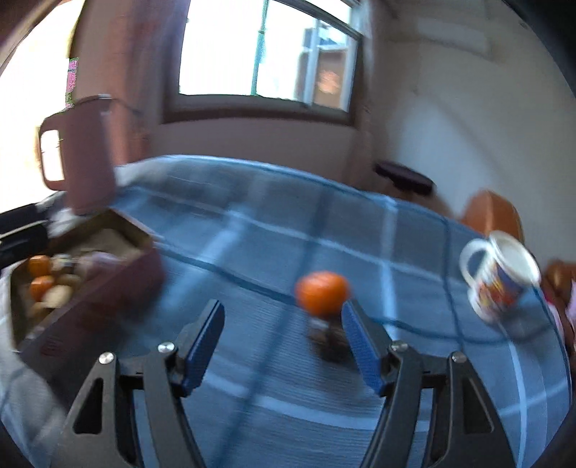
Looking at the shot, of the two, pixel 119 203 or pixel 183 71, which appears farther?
pixel 183 71

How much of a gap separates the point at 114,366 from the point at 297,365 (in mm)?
136

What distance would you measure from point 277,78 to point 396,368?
176.0cm

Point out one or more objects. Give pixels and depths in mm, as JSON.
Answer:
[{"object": "loose tangerine", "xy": [322, 293], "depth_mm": 182}, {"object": "small dark fruit", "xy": [329, 340], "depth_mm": 150}]

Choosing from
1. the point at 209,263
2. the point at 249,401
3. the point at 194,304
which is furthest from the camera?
the point at 209,263

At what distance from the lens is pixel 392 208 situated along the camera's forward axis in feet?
0.990

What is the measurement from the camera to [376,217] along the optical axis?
30.0 cm

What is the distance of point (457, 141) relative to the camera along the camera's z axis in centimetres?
146.8

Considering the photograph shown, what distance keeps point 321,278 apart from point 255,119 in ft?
4.523

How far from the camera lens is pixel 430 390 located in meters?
0.130

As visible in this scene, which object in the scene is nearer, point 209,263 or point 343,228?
point 209,263

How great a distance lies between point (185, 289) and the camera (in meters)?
0.202

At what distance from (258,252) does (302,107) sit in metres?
1.712

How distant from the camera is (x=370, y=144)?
2.013m

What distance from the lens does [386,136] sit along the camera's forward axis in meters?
2.035

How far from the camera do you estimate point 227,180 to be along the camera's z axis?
0.349 metres

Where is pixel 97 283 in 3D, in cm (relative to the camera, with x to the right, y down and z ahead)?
(-15.2, 3.0, 13.3)

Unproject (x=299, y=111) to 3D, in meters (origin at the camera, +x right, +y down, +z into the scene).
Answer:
(0.141, -1.028, 1.448)
